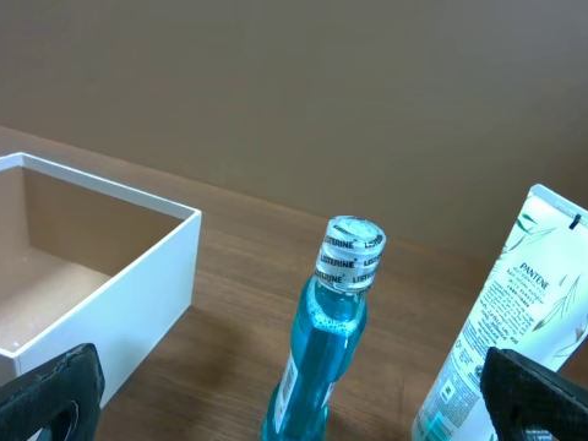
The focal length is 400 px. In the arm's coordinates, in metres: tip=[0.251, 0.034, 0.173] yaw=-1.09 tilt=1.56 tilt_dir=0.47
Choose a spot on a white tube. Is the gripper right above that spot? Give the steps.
White tube: at (571, 262)
Where the gripper would land: below the picture
Error right in the picture: about 0.136 m
Error up in the picture: about 0.097 m
Picture right, in the arm's axes = (cos(yaw), sin(yaw)) = (cos(-1.09), sin(-1.09)) = (0.462, -0.887)
Picture up, in the arm's axes = (-sin(yaw), cos(yaw)) = (0.887, 0.462)
Move = error right * picture right + error up * picture up = 0.136 * (0.462, -0.887) + 0.097 * (0.887, 0.462) = (0.149, -0.076) m
New position = tip + move = (0.251, 0.034) + (0.149, -0.076) = (0.400, -0.042) m
Length of the move = sqrt(0.149^2 + (-0.076)^2) = 0.167 m
Lined up (within 0.02 m)? 0.167 >= 0.02, so no
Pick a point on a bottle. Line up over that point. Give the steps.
Bottle: at (328, 324)
Where the gripper would land: below the picture
Error right in the picture: about 0.026 m
Error up in the picture: about 0.087 m
Picture right, in the arm's axes = (cos(yaw), sin(yaw)) = (cos(-1.09), sin(-1.09)) = (0.462, -0.887)
Picture up, in the arm's axes = (-sin(yaw), cos(yaw)) = (0.887, 0.462)
Move = error right * picture right + error up * picture up = 0.026 * (0.462, -0.887) + 0.087 * (0.887, 0.462) = (0.089, 0.017) m
New position = tip + move = (0.251, 0.034) + (0.089, 0.017) = (0.340, 0.051) m
Length of the move = sqrt(0.089^2 + 0.017^2) = 0.091 m
Lined up already (within 0.02 m)? 0.091 >= 0.02, so no
